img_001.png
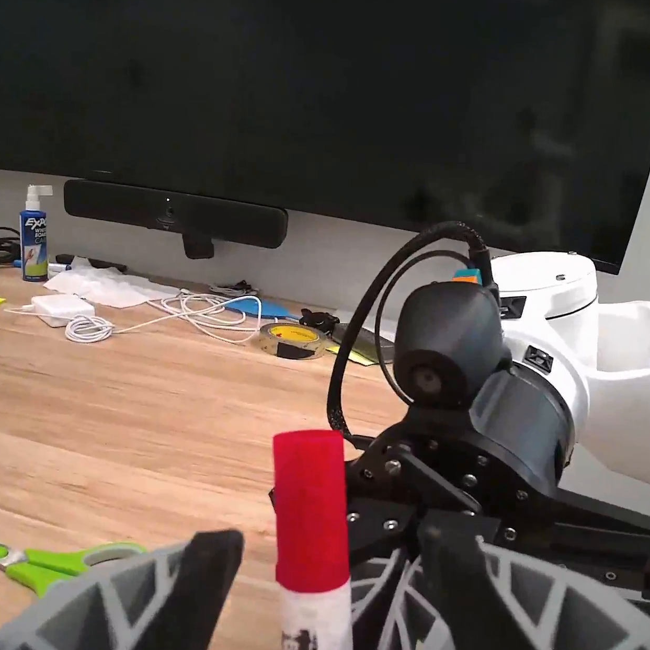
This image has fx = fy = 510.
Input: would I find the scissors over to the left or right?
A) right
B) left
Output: B
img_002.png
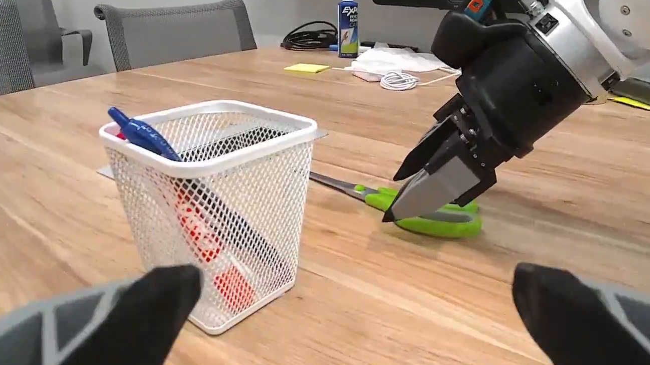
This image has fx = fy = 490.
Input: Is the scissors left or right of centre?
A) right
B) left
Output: A
